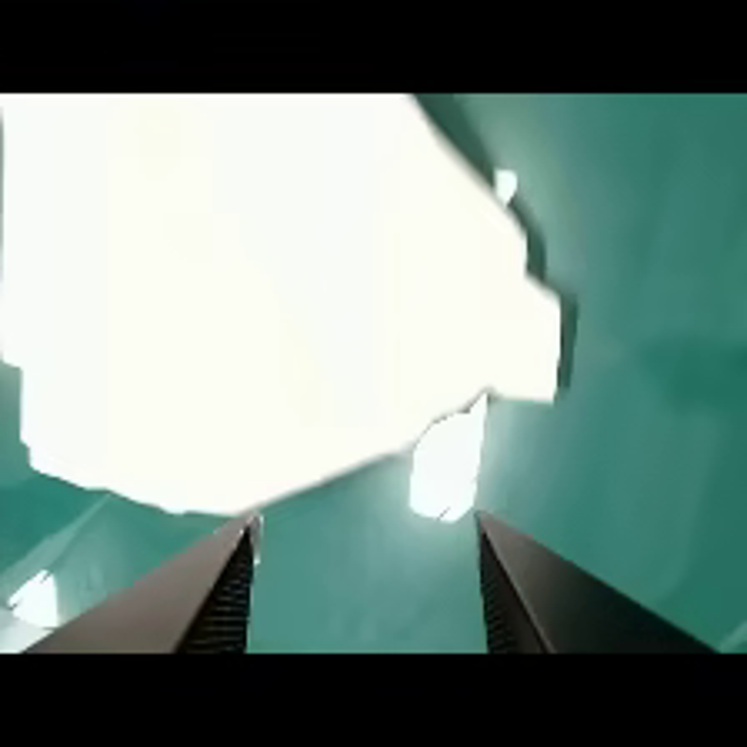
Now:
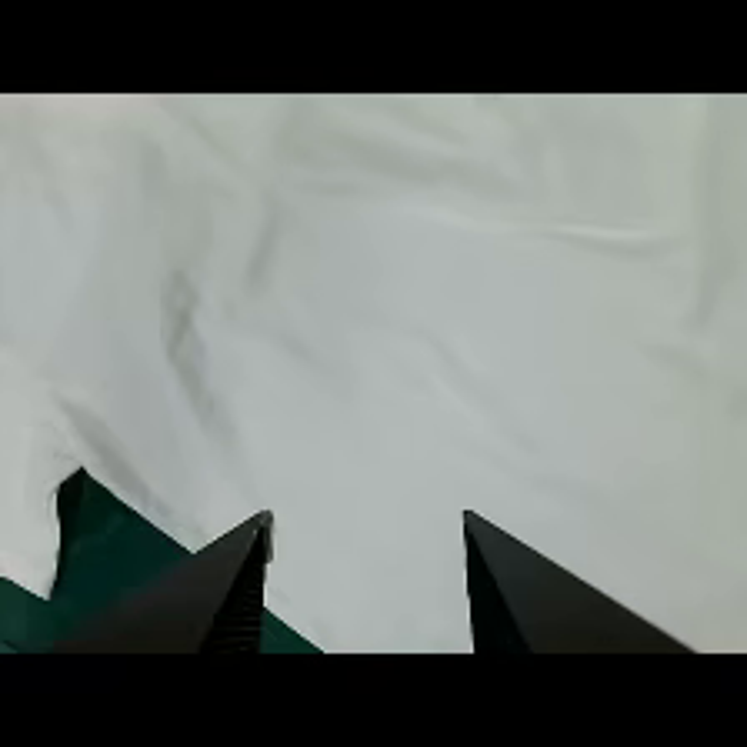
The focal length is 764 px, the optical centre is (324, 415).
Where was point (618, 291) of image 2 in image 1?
out of view
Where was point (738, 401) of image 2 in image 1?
out of view
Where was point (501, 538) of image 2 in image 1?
on the gripper
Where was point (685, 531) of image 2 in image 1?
out of view
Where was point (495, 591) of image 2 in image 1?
on the gripper
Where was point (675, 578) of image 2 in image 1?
out of view
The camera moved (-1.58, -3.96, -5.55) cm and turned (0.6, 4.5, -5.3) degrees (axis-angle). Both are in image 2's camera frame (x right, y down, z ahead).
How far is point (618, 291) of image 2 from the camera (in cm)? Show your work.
Same point in image 1: out of view, so can't triangulate
Depth ≈ 36.2 cm
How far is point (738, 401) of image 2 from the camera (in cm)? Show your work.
Same point in image 1: out of view, so can't triangulate
Depth ≈ 34.6 cm
